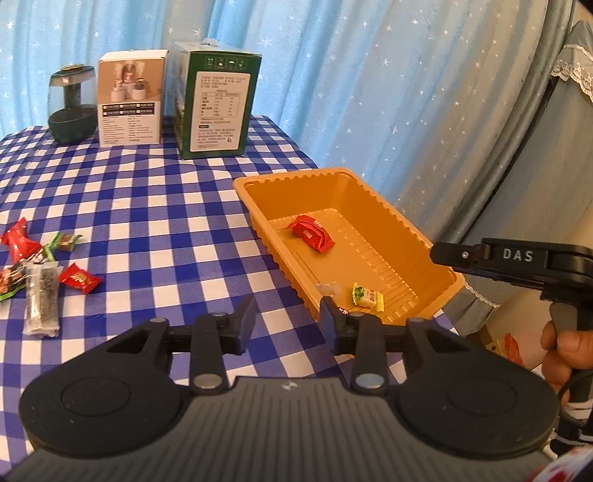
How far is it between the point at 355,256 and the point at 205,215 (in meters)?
0.23

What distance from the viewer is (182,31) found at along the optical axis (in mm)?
503

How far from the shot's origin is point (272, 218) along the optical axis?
406mm

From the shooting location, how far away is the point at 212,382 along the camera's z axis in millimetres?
59

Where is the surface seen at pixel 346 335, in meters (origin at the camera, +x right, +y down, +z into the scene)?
(0.021, 0.036, 0.094)

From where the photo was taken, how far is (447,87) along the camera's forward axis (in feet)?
2.55

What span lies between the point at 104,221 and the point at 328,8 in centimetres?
79.0

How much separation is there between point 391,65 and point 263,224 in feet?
2.36

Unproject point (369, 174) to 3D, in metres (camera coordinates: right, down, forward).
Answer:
(0.289, -0.215, 0.949)

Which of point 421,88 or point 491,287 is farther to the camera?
point 491,287

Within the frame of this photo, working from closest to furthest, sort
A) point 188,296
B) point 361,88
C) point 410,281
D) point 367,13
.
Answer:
1. point 188,296
2. point 410,281
3. point 367,13
4. point 361,88

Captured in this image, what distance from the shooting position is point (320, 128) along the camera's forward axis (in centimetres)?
84.3

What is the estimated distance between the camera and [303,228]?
1.241 ft

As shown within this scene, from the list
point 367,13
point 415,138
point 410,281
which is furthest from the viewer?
point 415,138

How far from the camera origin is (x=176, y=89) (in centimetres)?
45.1

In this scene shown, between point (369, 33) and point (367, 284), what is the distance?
2.335ft

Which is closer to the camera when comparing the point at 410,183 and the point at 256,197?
the point at 256,197

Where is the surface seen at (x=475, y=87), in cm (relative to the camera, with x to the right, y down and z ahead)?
(71.7, -56.4, 77.3)

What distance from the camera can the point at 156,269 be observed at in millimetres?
295

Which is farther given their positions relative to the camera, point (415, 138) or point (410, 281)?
point (415, 138)

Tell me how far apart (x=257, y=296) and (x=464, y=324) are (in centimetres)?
123.8

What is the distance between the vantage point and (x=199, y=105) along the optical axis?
0.41 m

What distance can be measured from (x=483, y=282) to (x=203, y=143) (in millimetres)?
1194
